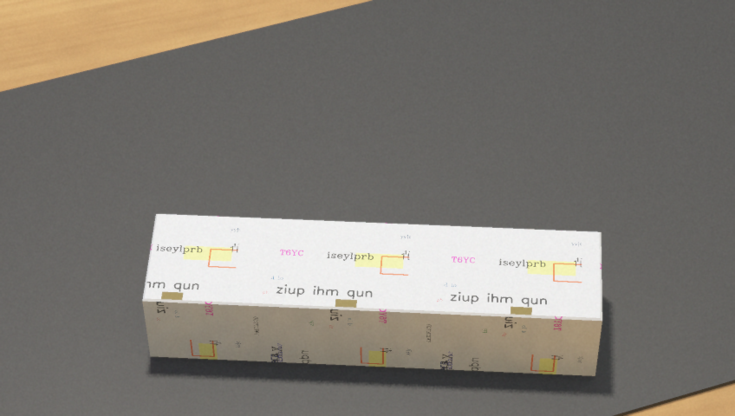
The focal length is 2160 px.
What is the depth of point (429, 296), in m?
0.879
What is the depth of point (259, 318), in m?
0.884
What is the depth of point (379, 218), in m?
0.957
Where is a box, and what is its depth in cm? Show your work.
Position in the image: (374, 295)
Edge pixels: (145, 284), (602, 304)
Apparent size = sqrt((602 - 145)**2 + (304 - 284)**2) = 457 px
Actual size ~ 18.6 cm
Distance from the camera = focal length * actual size / apparent size = 2160 * 18.6 / 457 = 87.9 cm
